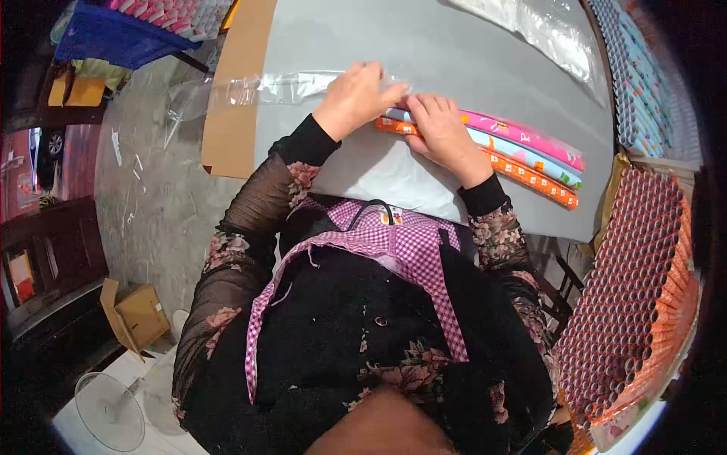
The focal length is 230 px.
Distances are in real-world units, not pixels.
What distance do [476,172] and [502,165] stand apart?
99 mm

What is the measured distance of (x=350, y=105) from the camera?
0.26 metres

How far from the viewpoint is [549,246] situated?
78.8cm

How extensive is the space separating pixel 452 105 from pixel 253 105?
352 mm

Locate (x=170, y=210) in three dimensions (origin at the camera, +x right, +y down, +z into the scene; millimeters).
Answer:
(-987, -84, 979)

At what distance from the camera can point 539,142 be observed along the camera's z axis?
1.018ft

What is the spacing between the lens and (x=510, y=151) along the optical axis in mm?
328

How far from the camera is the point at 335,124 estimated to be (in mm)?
262

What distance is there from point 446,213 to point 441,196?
1.42 inches

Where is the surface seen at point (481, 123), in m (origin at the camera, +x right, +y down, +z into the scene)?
(0.210, -0.169, 0.317)

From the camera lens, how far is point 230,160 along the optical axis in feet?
1.32

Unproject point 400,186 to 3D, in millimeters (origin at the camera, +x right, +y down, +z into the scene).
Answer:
(80, -67, 393)

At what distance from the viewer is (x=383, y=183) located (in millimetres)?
394

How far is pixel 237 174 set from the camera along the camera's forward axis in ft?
1.35

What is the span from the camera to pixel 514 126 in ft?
1.02

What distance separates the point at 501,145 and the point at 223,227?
1.497 feet
